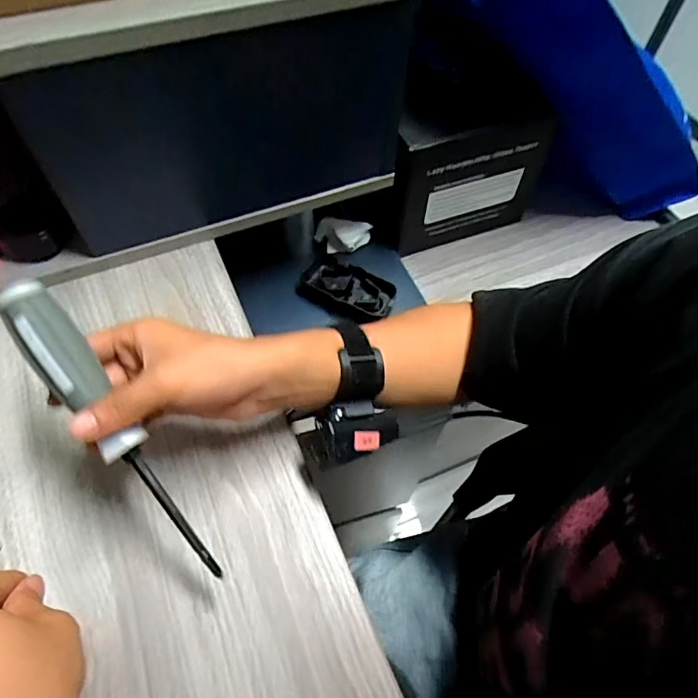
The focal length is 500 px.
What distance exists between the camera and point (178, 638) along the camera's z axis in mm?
318

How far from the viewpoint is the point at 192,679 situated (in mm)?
307

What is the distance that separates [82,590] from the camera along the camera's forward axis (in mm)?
327

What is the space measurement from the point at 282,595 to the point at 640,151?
617 millimetres

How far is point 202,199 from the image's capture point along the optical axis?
533mm

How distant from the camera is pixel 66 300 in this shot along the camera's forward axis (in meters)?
0.455

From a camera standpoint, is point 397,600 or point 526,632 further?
point 397,600

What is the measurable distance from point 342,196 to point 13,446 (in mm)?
372

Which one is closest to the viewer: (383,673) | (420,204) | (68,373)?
(68,373)

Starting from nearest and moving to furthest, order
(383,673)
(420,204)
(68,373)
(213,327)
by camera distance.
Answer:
(68,373)
(383,673)
(213,327)
(420,204)

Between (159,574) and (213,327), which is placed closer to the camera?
(159,574)

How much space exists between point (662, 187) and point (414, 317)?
0.469 metres

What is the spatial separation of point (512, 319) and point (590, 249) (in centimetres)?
35.9

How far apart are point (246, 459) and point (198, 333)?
0.115 m

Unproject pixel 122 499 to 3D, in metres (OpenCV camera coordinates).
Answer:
(-0.165, 0.110, 0.360)

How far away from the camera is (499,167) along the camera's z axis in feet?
1.862

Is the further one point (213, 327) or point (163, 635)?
point (213, 327)

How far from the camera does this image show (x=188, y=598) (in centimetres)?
32.8

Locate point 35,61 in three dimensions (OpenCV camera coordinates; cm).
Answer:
(-20.6, -18.8, 32.5)

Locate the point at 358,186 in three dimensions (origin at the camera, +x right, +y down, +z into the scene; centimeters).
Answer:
(0.9, -17.0, 52.0)

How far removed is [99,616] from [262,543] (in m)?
0.110

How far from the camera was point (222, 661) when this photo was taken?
1.023ft

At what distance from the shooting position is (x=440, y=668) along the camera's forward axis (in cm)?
44.2
